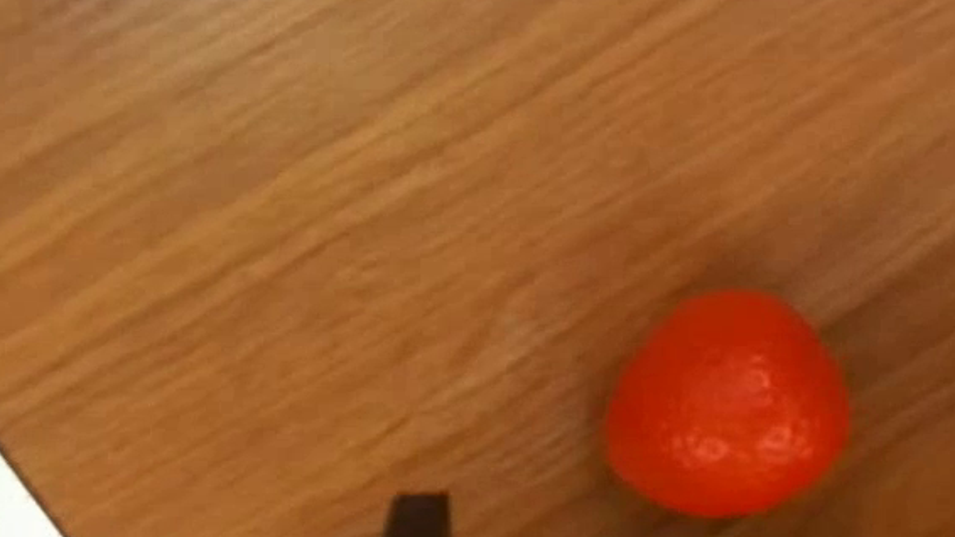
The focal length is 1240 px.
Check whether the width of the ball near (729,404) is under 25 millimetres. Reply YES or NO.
NO.
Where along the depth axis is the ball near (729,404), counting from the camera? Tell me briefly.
About 225 millimetres.
